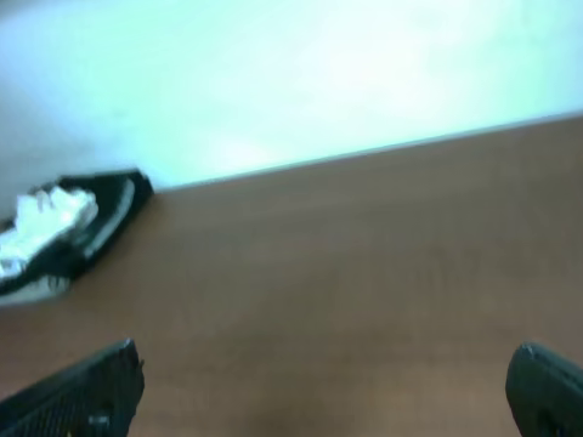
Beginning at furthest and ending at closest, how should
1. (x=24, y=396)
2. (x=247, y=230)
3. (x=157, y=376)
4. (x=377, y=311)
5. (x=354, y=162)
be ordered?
(x=354, y=162), (x=247, y=230), (x=157, y=376), (x=377, y=311), (x=24, y=396)

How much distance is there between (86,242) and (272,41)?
45.0 cm

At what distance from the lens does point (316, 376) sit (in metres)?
0.388

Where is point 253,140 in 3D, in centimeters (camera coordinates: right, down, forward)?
(-6.8, -14.2, 72.3)

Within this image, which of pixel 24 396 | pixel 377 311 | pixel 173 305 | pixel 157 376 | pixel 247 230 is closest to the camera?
pixel 24 396

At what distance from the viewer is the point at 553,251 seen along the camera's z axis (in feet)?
1.305

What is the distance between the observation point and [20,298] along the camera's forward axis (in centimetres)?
67.7

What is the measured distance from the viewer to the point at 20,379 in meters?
0.540

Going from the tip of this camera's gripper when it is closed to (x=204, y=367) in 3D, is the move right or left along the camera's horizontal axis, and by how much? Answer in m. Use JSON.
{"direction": "left", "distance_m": 0.104}

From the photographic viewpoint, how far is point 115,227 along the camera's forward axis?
0.741 meters

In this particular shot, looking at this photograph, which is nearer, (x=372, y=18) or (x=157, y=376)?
(x=157, y=376)

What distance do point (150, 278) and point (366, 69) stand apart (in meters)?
0.459

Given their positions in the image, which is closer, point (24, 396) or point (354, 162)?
point (24, 396)

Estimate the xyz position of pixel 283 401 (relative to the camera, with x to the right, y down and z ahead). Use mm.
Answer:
(-7, 176, 381)

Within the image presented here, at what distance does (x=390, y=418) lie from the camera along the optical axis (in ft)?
1.088

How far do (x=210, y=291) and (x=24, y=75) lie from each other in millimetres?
551

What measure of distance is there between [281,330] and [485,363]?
215mm

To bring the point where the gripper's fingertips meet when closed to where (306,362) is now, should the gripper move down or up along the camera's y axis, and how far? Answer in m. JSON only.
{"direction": "down", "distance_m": 0.113}

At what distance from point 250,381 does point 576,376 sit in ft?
1.249

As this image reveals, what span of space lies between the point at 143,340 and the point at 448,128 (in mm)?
548

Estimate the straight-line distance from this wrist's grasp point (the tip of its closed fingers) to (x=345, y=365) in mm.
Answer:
315

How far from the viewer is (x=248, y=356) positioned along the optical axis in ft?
1.433

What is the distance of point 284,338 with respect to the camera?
0.439 m

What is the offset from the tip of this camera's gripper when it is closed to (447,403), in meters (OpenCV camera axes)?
(0.125, 0.123, 0.228)

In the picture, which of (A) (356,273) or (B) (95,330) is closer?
(A) (356,273)

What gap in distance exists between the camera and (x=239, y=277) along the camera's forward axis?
0.545 m

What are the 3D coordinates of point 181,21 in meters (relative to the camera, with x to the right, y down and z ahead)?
(-0.167, -0.303, 0.616)
